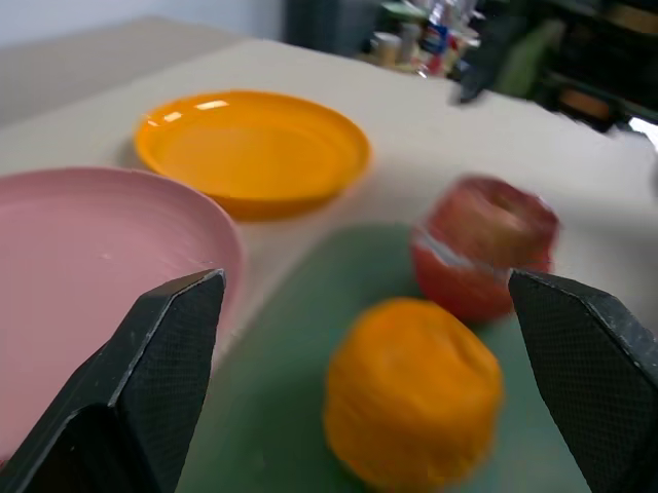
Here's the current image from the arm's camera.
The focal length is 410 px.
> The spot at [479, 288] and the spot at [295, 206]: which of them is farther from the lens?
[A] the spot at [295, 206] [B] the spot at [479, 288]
A
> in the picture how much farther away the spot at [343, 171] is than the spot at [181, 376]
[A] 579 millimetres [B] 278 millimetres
B
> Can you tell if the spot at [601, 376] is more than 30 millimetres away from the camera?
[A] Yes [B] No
A
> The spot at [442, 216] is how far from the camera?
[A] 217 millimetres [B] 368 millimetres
A
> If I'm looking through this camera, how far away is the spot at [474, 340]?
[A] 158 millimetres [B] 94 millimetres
A
